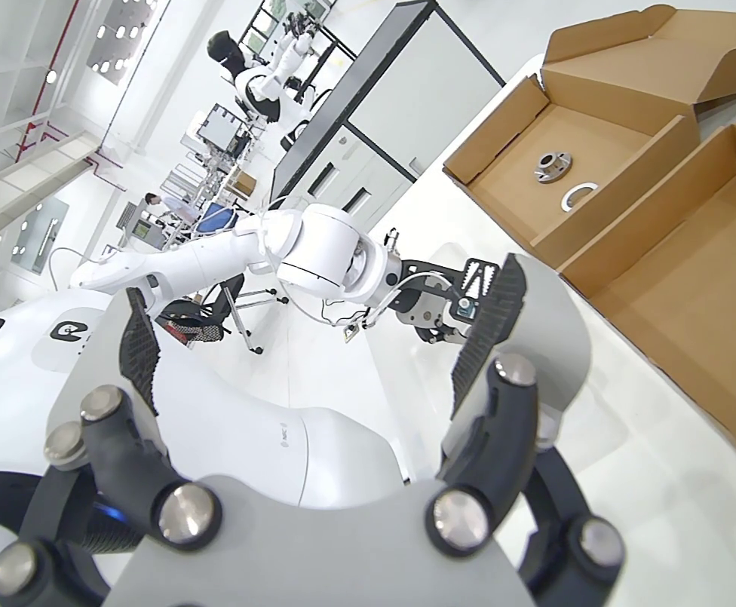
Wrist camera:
point (135, 192) distance from lens = 5.52 m
range to point (32, 401) = 0.30 m
deeper object, point (98, 455) vs point (670, 473) = point (670, 473)
estimated 3D distance, point (98, 455) to point (670, 473) = 0.43 m
